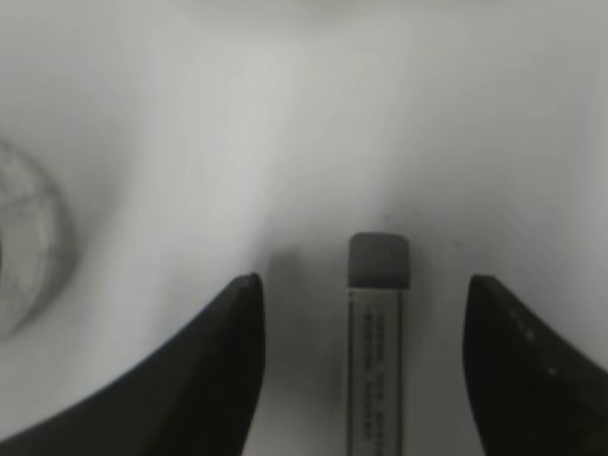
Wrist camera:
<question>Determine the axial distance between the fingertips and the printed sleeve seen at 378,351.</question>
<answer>8 millimetres</answer>
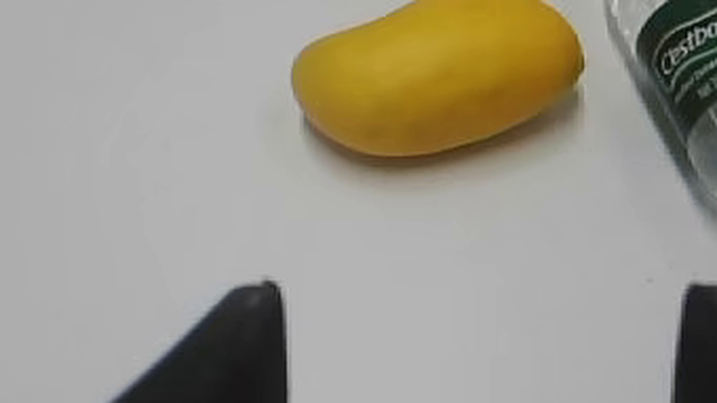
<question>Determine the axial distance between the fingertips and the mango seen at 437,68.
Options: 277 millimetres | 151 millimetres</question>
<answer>277 millimetres</answer>
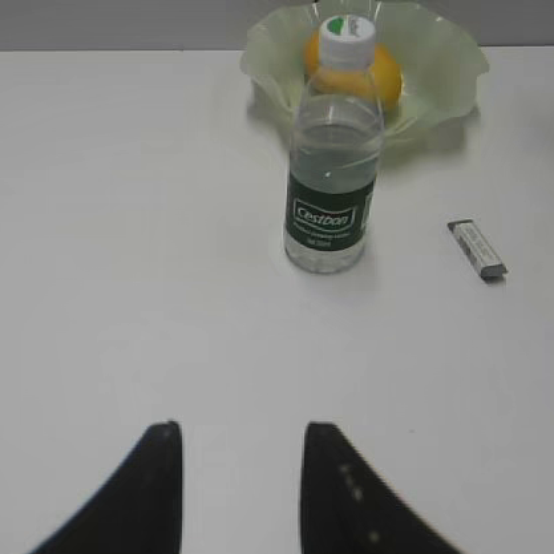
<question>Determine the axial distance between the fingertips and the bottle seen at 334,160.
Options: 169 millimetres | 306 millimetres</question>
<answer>306 millimetres</answer>
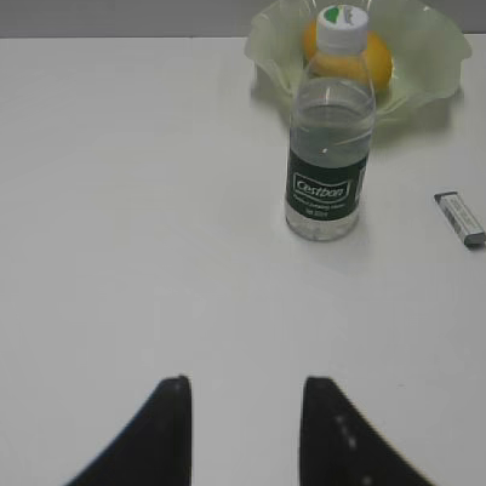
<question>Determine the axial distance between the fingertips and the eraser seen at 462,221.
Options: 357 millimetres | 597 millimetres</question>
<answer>357 millimetres</answer>
